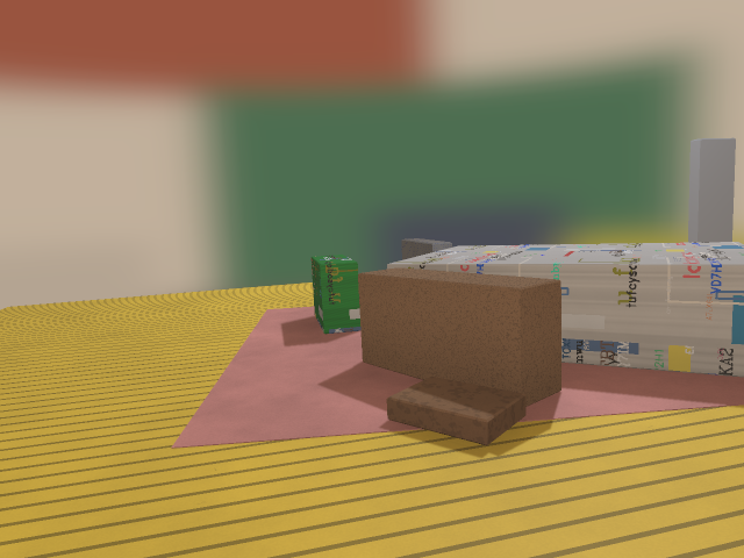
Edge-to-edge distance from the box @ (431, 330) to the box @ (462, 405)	0.3 inches
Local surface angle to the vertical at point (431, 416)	0°
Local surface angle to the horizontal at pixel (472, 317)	90°
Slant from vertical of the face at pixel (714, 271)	3°
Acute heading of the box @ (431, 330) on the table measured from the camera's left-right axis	50°
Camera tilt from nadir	83°
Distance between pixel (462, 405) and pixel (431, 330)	2.6 inches
